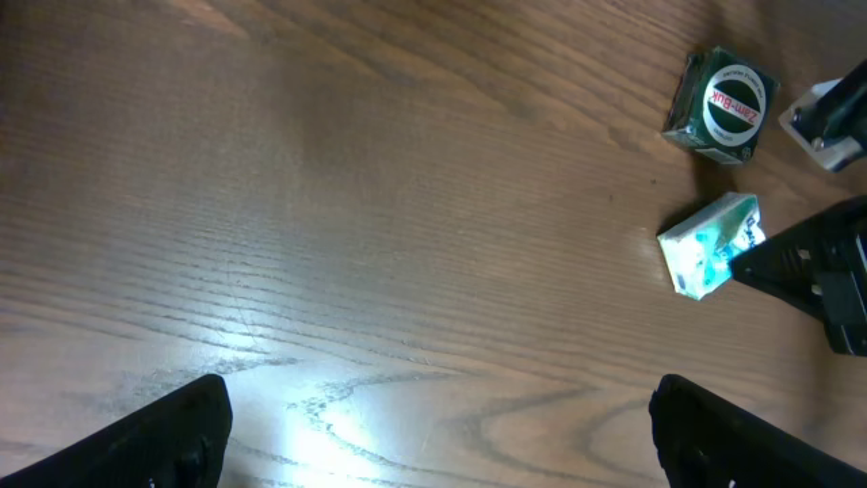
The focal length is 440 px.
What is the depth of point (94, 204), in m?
0.237
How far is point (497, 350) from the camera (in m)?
0.314
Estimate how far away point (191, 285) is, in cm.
25.5
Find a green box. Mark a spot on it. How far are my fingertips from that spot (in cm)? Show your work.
Where the fingertips would meet: pixel (432, 401), depth ≈ 9.5 cm
Green box: pixel (726, 92), depth ≈ 30.6 cm
Forward = object depth - fingertip depth = 30.6 - 9.5 = 21.1 cm
Right of the fingertips ≈ 20.5 cm
Down from the fingertips ≈ -14.1 cm
Distance = √(forward² + right² + down²) = √(21.1² + 20.5² + (-14.1)²) = 32.6 cm
